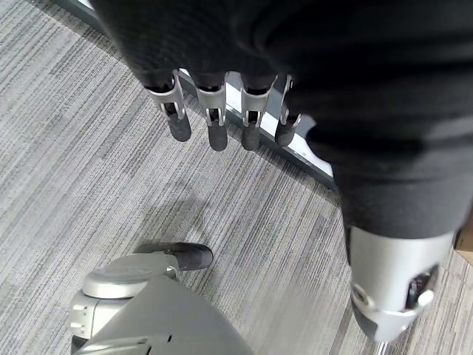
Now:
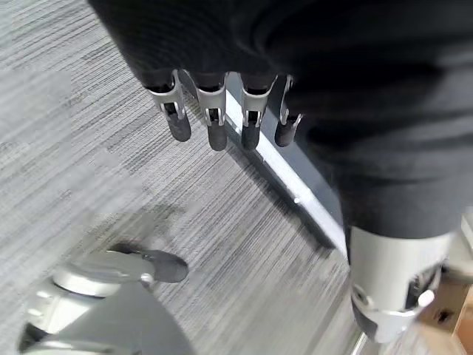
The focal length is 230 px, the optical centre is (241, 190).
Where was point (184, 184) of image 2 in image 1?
[186, 173]
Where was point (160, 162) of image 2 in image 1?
[156, 157]
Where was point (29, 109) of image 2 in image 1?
[17, 140]
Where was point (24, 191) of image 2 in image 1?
[39, 219]
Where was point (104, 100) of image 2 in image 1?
[84, 110]
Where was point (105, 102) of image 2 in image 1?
[85, 112]
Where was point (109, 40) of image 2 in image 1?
[69, 46]
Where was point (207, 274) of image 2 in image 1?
[232, 254]
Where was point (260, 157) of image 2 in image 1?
hidden
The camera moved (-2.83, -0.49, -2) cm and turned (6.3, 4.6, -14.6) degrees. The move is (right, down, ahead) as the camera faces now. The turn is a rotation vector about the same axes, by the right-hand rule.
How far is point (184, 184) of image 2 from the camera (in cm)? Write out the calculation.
Match in image 1: (186, 173)
Lens distortion: small
Without the rotation = (186, 173) rotated by (-6.3, -4.6, 14.6) degrees = (170, 182)
Shift in x = 170 - 184 = -14 px
Pixels from centre = 170 - 241 = -71 px
Depth = (focal length * move right - pixels from centre * move ahead) / shift = (230 * (-2.83) - (-71) * (-2)) / (-14) = (-650.9 - 142) / (-14) = -792.9 / (-14) = 56.6 cm
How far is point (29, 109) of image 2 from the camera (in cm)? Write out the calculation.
Match in image 1: (17, 140)
Lens distortion: small
Without the rotation = (17, 140) rotated by (-6.3, -4.6, 14.6) degrees = (5, 103)
Shift in x = 5 - 29 = -24 px
Pixels from centre = 5 - 241 = -236 px
Depth = (focal length * move right - pixels from centre * move ahead) / shift = (230 * (-2.83) - (-236) * (-2)) / (-24) = (-650.9 - 472) / (-24) = -1122.9 / (-24) = 46.8 cm
